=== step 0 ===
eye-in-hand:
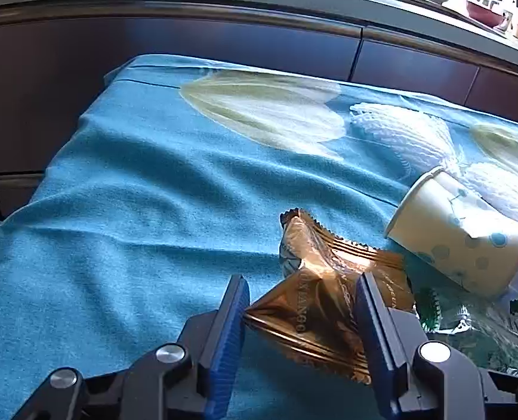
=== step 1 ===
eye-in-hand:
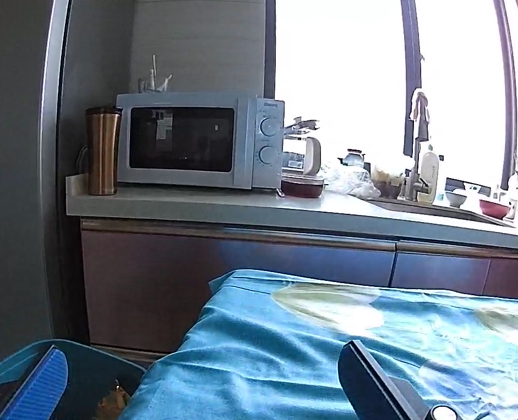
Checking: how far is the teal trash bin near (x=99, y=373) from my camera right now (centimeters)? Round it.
34cm
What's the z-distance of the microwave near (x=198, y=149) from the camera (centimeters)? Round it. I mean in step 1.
86cm
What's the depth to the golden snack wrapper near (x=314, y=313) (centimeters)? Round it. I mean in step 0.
11cm
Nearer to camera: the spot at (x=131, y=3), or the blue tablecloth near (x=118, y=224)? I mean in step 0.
the blue tablecloth near (x=118, y=224)
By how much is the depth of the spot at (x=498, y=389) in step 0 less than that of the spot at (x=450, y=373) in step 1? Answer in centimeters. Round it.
23cm
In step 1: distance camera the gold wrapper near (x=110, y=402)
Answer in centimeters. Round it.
29cm
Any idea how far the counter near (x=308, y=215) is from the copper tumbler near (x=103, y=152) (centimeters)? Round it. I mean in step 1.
47cm
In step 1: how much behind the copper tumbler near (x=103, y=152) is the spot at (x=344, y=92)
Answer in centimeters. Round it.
68cm
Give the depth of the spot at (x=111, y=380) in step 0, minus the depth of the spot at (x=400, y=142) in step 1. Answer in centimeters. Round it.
-136cm
